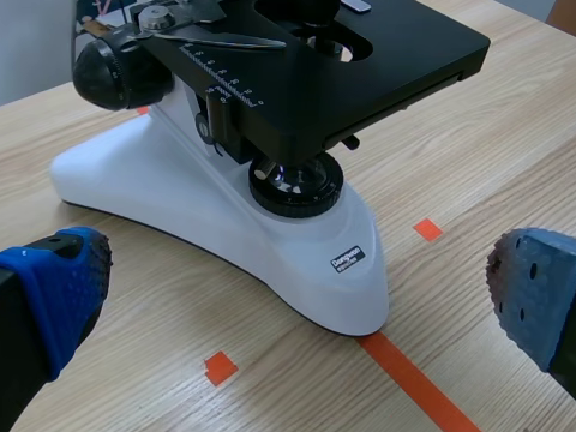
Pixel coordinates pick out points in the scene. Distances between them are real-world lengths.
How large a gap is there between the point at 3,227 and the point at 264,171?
246 mm

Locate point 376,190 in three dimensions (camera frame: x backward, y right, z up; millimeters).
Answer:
(-453, 83, 24)

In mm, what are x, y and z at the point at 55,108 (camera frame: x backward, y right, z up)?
(-515, -256, 119)

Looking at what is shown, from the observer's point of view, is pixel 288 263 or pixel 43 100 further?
pixel 43 100

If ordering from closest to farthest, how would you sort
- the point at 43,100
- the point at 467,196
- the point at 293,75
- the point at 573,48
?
the point at 293,75
the point at 467,196
the point at 43,100
the point at 573,48

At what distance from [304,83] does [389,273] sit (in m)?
0.20

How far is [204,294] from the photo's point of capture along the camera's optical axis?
14.23 inches

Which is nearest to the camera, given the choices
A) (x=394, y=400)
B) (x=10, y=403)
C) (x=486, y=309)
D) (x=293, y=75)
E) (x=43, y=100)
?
(x=10, y=403)

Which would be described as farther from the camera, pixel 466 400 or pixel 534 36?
pixel 534 36

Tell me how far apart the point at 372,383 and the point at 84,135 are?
0.38 meters

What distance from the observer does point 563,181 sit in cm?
47.6

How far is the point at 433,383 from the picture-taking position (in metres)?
0.32

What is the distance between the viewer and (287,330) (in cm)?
34.4

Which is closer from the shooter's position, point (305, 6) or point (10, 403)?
point (10, 403)

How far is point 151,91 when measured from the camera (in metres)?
0.32

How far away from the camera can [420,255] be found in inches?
15.81

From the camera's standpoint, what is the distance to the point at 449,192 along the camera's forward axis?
1.497 feet

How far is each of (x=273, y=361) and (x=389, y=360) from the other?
0.08 metres

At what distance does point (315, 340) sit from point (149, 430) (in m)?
0.13

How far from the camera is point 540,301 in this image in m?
0.10

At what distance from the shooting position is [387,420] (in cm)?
30.3

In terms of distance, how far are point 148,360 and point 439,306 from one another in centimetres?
22.3

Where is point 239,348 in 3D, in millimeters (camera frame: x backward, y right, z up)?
(-333, -35, -96)
